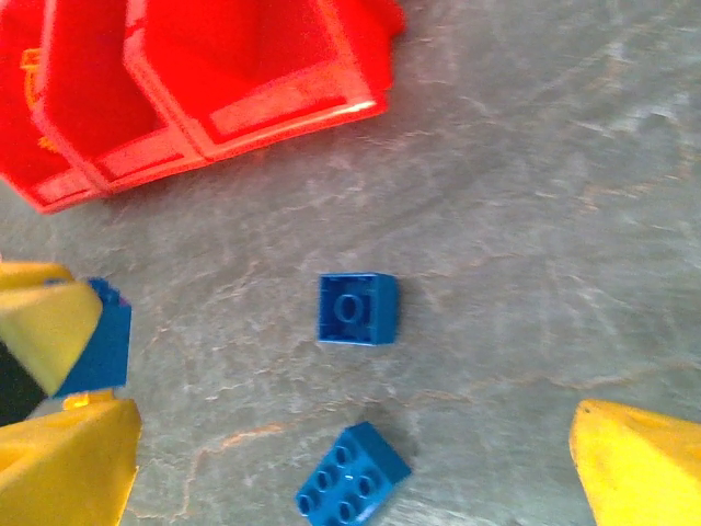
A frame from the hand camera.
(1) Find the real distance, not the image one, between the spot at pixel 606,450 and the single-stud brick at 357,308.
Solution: 4.8 inches.
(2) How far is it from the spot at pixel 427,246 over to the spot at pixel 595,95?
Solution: 3.6 inches.
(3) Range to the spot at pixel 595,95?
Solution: 6.6 inches.
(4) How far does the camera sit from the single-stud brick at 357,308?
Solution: 7.6 inches.
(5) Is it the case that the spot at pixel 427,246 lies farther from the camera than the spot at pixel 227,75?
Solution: No.
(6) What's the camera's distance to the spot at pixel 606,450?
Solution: 3.2 inches.
